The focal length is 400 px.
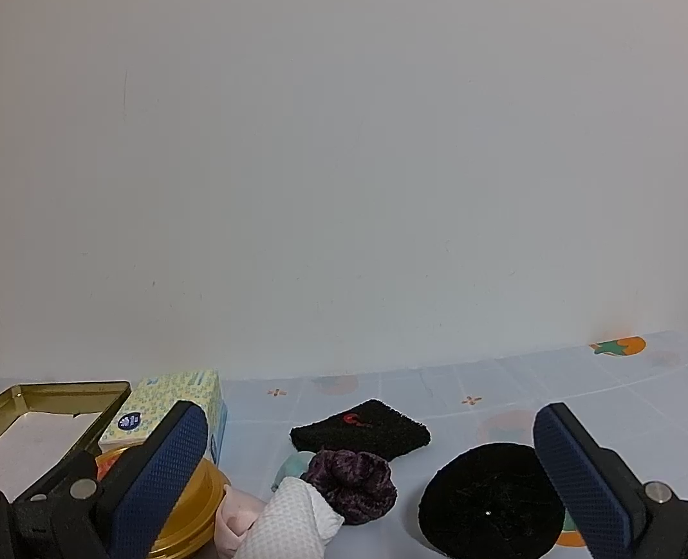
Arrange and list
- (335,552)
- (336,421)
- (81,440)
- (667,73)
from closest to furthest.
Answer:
(335,552) → (81,440) → (336,421) → (667,73)

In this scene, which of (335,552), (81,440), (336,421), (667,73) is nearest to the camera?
(335,552)

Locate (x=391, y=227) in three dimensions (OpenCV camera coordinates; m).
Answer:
(0.053, -0.058, 0.435)

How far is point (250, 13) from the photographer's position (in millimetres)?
387

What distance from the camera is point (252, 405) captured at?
40.7 cm

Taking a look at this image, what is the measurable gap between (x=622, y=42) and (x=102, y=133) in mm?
711

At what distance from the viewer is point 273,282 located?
1.485ft

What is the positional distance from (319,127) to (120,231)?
0.923 ft

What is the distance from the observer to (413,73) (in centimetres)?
39.9

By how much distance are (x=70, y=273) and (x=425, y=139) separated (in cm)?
50.0

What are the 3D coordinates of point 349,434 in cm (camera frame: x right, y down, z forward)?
(0.4, 12.7, 30.9)

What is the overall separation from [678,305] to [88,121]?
2.886ft

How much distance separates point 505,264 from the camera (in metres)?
0.438

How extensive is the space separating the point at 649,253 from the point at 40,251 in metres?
0.868

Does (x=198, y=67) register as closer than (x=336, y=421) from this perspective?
No

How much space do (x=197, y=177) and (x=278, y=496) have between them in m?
0.362

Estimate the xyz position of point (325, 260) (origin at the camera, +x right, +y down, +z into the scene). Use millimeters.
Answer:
(-20, -21, 445)

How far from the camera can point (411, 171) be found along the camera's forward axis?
422mm

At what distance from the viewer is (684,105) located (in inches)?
15.04

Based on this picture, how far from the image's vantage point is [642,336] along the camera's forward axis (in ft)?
1.437

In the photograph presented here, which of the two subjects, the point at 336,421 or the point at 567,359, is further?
the point at 567,359

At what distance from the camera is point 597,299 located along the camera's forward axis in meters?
0.441

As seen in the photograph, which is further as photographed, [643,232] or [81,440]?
[643,232]
